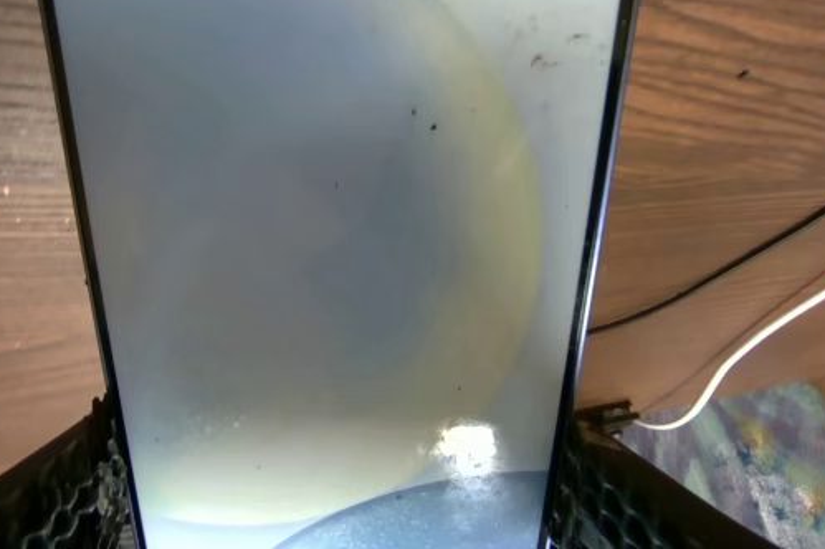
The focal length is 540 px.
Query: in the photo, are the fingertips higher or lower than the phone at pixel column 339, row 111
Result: lower
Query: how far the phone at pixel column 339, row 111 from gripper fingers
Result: 0.058 m
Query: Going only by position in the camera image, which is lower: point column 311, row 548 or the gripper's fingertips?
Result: point column 311, row 548
